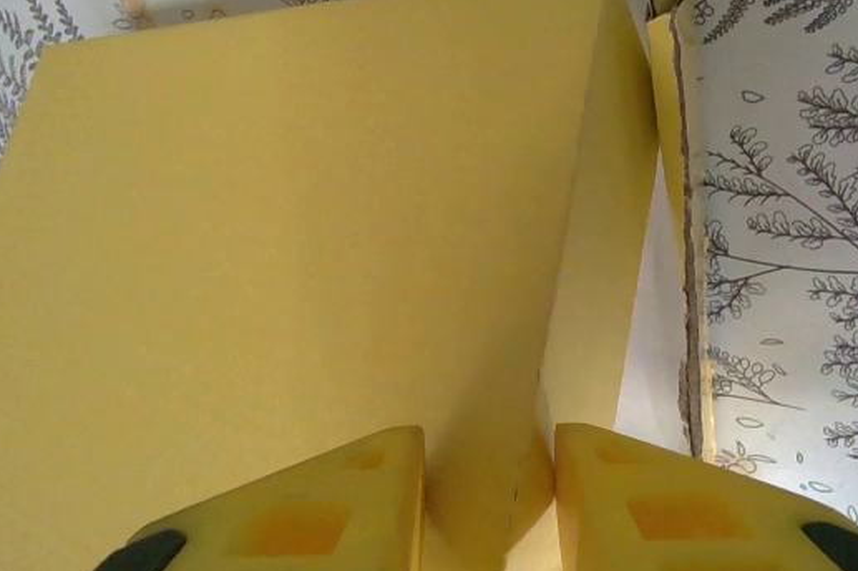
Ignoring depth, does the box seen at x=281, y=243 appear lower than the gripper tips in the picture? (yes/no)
no
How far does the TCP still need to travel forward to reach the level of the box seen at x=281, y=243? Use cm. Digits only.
4.3
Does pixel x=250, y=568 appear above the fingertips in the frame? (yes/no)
no
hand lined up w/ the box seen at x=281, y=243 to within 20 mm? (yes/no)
no
